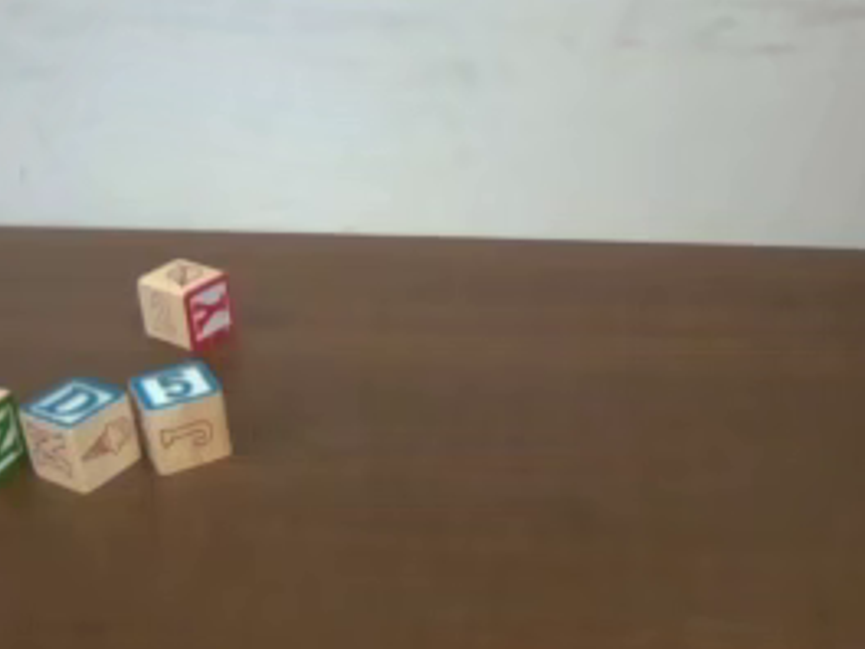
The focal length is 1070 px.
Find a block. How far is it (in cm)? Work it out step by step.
Location: (73, 417)
Opposite edges: (29, 452), (132, 418)
Span in the image = √((132 - 29)² + (452 - 418)²) = 108 px
Real span ≈ 4.0 cm
Distance = focal length · real span / span in the image = 1070 · 4.0 / 108 = 39.6 cm
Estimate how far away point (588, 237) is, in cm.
63.0
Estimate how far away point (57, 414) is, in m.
0.40
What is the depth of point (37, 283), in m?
0.58
